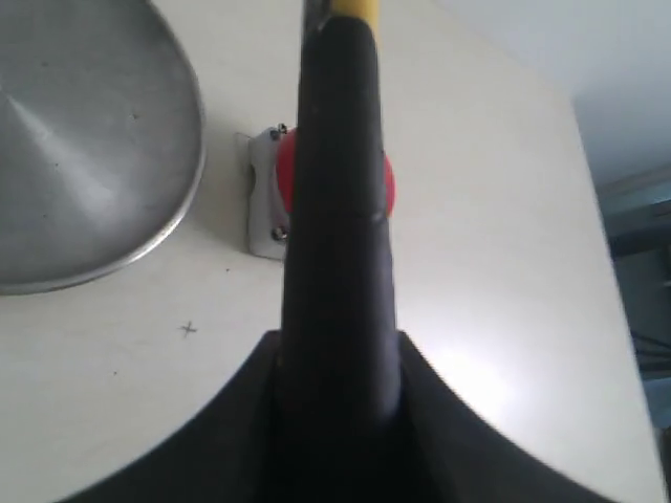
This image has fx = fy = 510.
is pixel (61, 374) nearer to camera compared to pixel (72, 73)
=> Yes.
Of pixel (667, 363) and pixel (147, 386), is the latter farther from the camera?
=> No.
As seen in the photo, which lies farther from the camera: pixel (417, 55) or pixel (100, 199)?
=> Pixel (417, 55).
